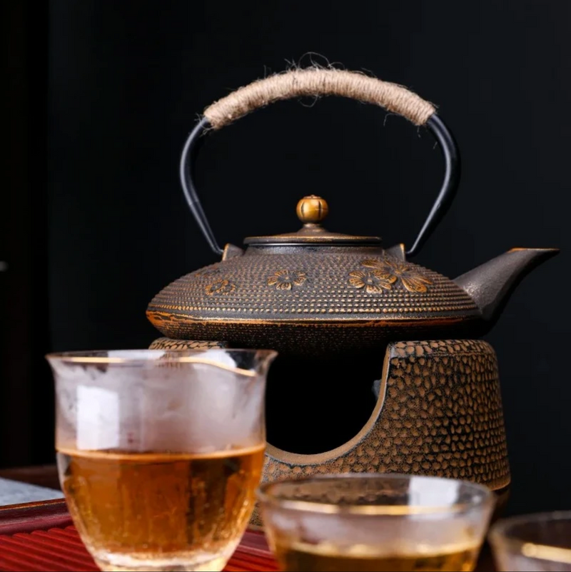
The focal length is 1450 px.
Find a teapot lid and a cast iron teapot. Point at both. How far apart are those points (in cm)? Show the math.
Teapot lid: at (312, 229), depth ≈ 73.6 cm
Cast iron teapot: at (327, 263), depth ≈ 69.2 cm
Difference in the image plane ≈ 1.9 cm
Depth difference = 73.6 - 69.2 = 4.4 cm
Distance = √(difference in the image plane² + depth difference²) = √(1.9² + 4.4²) = 4.8 cm
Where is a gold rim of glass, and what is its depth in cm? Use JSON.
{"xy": [375, 509], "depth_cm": 46.4}
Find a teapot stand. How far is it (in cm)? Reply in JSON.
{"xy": [417, 418], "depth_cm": 66.5}
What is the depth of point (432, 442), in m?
0.67
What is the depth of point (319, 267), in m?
0.69
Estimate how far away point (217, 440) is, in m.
0.50
